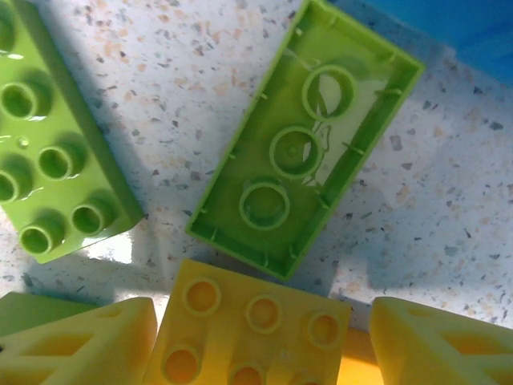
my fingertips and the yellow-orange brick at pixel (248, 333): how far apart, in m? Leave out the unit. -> 0.010
